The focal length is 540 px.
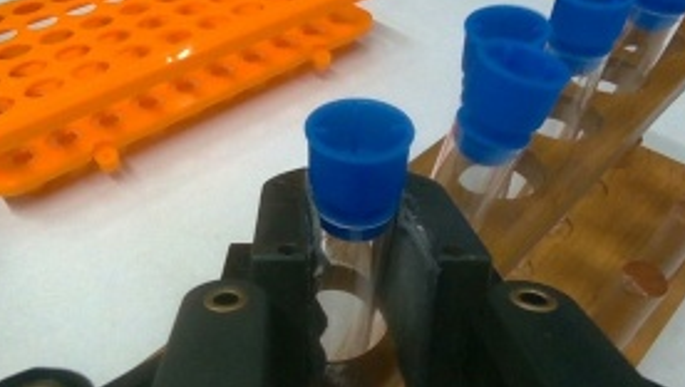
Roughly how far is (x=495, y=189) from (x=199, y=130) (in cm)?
22.1

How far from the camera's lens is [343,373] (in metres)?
0.088

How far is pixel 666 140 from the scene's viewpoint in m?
0.285

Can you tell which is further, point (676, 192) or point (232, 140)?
point (232, 140)

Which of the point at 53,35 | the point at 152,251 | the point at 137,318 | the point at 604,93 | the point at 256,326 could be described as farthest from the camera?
the point at 53,35

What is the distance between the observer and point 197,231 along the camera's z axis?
0.235m

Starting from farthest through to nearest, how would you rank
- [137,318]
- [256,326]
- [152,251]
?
[152,251] > [137,318] > [256,326]

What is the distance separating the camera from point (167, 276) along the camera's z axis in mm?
217

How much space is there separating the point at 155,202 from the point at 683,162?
253 millimetres

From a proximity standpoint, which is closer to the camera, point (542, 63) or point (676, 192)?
point (542, 63)

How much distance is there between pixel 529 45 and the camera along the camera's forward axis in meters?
0.087

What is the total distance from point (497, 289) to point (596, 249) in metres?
0.157

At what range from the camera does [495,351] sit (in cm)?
6.8

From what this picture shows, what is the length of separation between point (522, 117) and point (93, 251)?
19.7 centimetres

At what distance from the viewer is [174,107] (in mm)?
268

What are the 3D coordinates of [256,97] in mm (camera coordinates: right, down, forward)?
(-50, -55, 309)

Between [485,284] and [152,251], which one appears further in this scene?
[152,251]

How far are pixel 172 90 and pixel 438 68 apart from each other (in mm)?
159

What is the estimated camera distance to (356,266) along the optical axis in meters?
0.085

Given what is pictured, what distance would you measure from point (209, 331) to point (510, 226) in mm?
78

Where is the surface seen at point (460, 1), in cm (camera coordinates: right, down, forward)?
(8.5, -14.0, 39.9)

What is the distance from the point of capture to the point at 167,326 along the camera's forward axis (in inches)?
7.90

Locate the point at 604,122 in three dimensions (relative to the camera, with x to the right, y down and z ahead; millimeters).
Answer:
(71, -19, 153)
